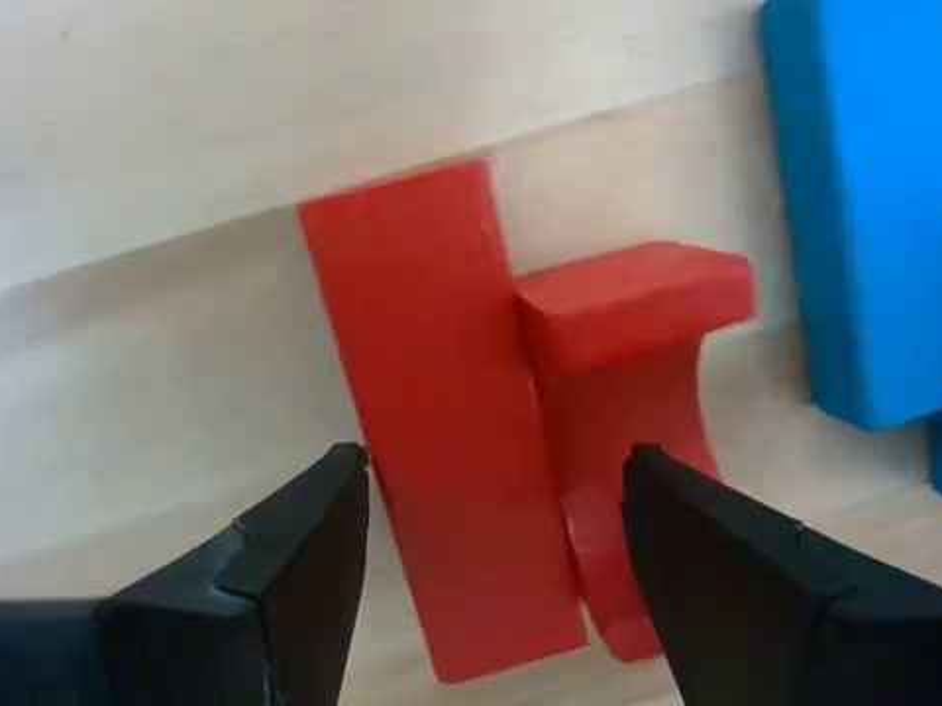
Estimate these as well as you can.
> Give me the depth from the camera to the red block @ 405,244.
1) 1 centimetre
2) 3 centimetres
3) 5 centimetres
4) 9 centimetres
4)
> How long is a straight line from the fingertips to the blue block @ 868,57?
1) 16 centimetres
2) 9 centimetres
2)
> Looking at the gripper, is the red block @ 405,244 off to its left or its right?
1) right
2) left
2)
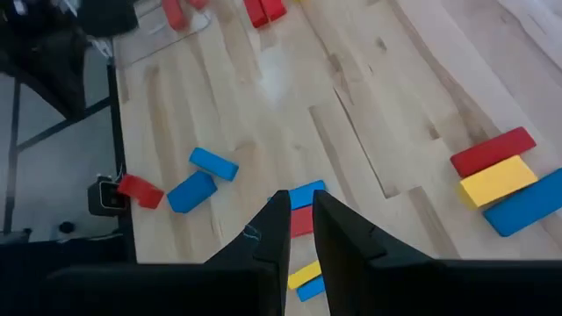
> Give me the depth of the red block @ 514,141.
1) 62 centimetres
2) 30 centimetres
2)
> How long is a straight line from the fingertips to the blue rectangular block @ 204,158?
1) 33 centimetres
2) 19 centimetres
1)
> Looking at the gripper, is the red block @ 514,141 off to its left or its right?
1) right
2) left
1)
